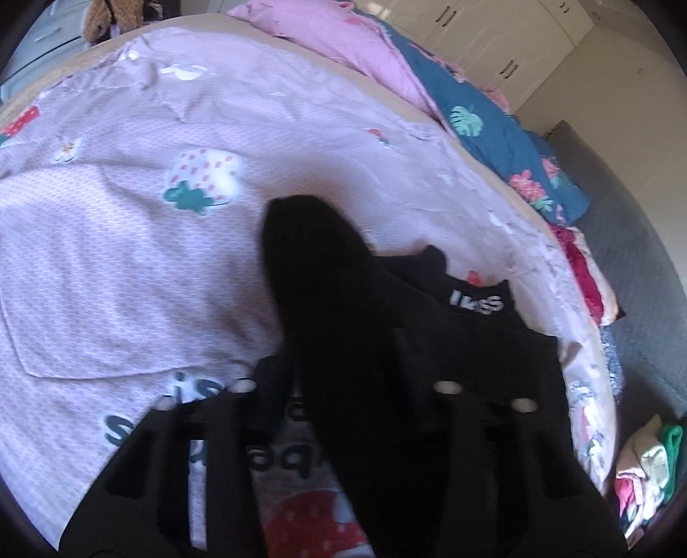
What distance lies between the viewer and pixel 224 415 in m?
0.063

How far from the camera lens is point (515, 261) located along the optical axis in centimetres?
39.6

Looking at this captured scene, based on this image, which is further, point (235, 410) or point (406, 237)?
point (406, 237)

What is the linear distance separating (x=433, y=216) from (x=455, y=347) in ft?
0.548

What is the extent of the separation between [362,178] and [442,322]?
0.168 m

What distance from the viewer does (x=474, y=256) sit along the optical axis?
12.34 inches

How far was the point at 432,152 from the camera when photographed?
1.472ft

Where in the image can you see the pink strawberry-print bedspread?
(107, 257)

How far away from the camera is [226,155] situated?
17.7cm

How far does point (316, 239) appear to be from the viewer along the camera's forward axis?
150 mm

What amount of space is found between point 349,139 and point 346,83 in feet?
0.596

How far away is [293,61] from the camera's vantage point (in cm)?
30.7

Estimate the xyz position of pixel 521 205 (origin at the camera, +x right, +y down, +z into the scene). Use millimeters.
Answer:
(630, -241, 757)

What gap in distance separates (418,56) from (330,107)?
66.3 centimetres

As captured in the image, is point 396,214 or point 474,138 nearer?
point 396,214

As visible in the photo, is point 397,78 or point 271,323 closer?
point 271,323

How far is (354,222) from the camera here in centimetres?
22.5

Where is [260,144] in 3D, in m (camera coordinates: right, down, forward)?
(-0.075, -0.118, 0.212)
